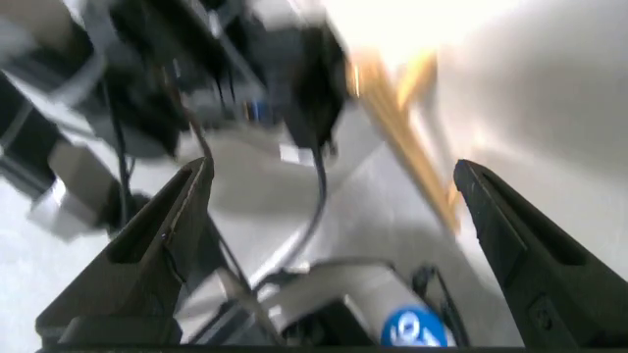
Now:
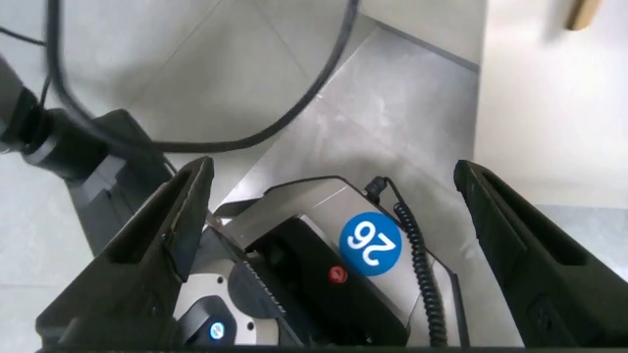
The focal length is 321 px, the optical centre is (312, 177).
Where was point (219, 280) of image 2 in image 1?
out of view
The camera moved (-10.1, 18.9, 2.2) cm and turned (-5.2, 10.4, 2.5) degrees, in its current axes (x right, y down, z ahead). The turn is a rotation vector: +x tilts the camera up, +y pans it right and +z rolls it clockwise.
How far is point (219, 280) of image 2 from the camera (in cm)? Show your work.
Same point in image 1: out of view, so can't triangulate
Depth by eye ≈ 33.4 cm
